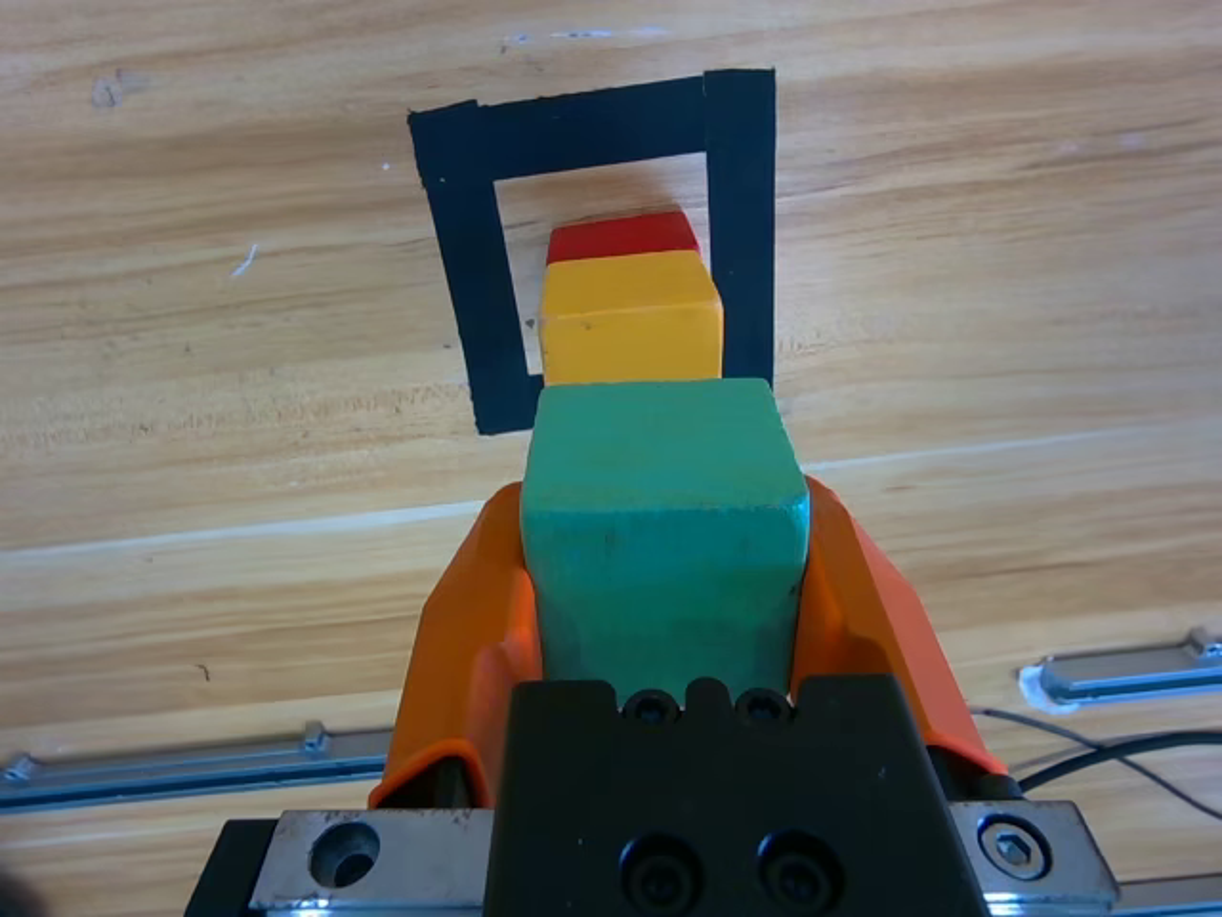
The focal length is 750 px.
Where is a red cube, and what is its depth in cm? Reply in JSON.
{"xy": [623, 235], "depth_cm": 20.7}
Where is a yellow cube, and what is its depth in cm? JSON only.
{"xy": [632, 318], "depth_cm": 15.6}
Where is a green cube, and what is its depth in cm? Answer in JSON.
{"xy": [661, 520], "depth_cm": 10.5}
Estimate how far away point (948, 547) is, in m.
0.29
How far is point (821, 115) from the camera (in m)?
0.21
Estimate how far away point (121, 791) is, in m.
0.33
